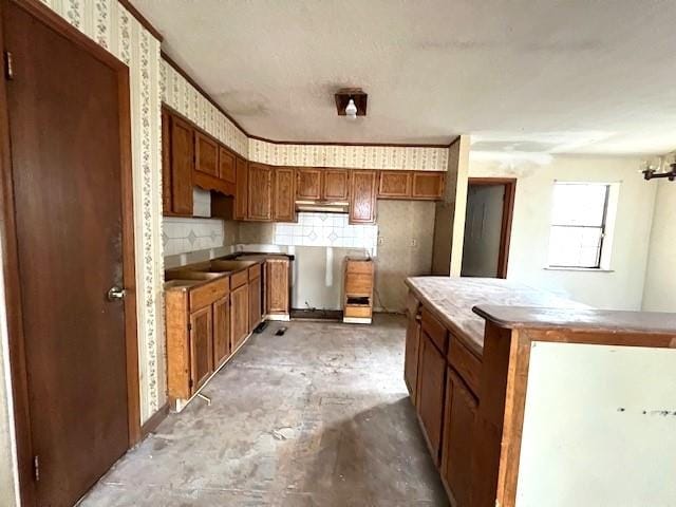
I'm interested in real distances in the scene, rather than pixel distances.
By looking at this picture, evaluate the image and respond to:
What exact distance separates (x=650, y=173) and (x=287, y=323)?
502 cm

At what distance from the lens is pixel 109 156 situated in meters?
1.58

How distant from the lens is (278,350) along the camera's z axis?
3.25m

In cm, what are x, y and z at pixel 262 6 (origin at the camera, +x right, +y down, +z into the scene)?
(-38, -125, 156)

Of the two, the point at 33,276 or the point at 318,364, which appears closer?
the point at 33,276

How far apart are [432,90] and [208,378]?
2.97m

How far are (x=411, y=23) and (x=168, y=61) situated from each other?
1.63 metres

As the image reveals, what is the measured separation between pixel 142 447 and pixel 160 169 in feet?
5.48

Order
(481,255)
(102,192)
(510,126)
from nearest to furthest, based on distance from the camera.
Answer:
(102,192), (510,126), (481,255)

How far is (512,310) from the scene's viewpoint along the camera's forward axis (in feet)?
3.03

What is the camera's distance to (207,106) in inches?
108

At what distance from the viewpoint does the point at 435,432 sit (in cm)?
159

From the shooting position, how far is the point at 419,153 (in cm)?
412

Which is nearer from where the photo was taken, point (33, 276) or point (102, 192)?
point (33, 276)

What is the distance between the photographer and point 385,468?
1.72m

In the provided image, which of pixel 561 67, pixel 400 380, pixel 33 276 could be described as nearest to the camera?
pixel 33 276

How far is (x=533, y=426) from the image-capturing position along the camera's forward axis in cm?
84

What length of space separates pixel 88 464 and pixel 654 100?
4.56m

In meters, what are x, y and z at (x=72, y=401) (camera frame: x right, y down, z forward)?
(-1.21, 0.67, 1.40)

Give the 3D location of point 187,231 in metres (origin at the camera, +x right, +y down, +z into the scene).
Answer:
(-1.50, -0.22, 3.07)

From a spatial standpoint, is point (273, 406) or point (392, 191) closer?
point (273, 406)

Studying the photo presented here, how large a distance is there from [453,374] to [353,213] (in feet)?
10.1

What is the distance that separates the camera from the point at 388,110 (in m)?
2.91
